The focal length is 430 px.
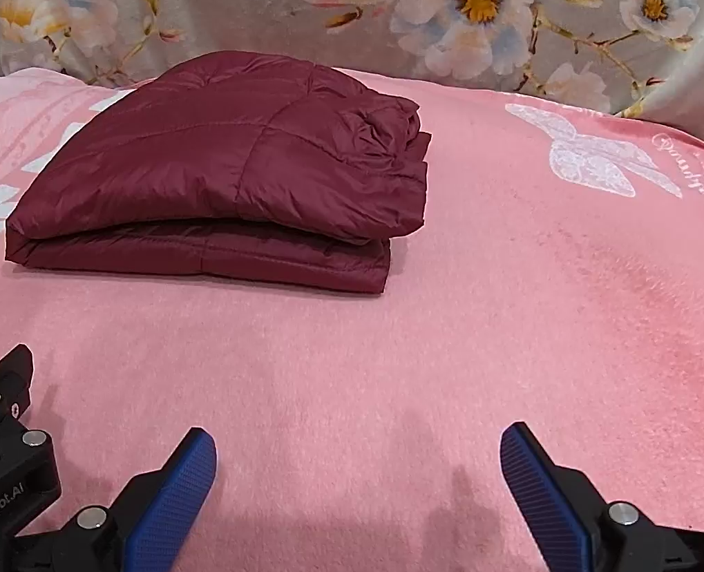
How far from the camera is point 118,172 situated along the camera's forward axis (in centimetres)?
19.9

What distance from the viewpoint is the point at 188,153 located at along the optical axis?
0.663 feet

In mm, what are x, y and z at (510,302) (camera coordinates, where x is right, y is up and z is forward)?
(86, -8, 221)

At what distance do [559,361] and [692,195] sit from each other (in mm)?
454

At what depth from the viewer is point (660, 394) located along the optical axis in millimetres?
170

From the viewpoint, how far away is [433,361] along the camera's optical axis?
18.3 centimetres

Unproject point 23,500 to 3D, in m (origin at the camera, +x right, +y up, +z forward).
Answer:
(-0.079, -0.050, 0.069)

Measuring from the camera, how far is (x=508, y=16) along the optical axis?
50.0 centimetres

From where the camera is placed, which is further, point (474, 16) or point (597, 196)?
point (474, 16)

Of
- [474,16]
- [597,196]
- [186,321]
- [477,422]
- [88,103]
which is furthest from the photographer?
[474,16]

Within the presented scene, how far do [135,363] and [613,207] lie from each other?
403 mm

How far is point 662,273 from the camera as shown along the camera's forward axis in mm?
263

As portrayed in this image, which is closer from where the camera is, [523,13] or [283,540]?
[283,540]

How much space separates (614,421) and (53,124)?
0.61m

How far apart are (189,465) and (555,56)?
2.290 ft

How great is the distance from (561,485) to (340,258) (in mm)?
153

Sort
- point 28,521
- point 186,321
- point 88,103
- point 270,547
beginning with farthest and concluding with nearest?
point 88,103 > point 186,321 > point 270,547 > point 28,521

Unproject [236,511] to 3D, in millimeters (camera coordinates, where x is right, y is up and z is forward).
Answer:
(-38, -73, 122)

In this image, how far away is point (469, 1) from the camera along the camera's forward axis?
1.598ft

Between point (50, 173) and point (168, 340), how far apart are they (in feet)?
0.48

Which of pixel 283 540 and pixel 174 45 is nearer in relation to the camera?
pixel 283 540

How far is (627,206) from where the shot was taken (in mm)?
353

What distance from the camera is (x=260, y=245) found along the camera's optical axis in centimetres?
21.0
